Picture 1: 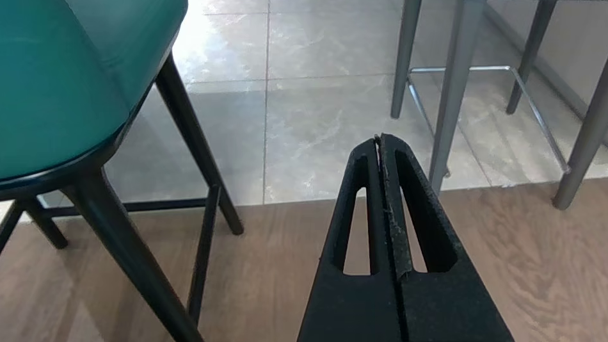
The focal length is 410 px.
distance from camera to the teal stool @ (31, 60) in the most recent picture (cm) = 30.9
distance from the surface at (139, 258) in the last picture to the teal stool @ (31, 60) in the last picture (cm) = 28.5
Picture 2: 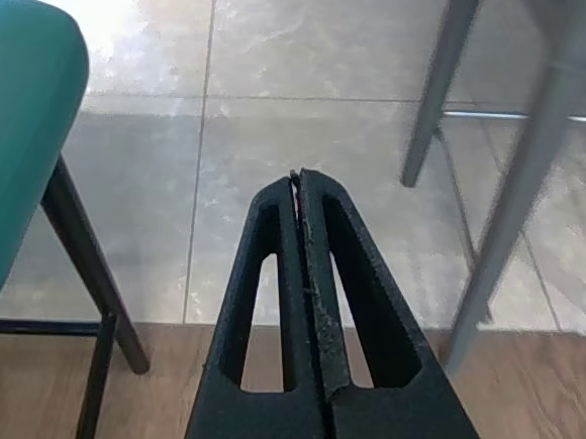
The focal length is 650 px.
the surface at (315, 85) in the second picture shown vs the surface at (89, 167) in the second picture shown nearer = surface at (89, 167) in the second picture shown
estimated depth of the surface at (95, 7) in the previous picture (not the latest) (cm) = 45.9
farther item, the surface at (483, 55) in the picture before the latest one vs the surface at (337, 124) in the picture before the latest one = surface at (483, 55) in the picture before the latest one
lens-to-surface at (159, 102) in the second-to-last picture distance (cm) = 146.1
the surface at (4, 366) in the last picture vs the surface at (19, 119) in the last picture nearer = surface at (19, 119) in the last picture
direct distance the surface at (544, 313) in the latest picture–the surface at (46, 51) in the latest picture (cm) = 93.7
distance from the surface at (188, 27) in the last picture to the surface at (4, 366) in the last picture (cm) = 102.7
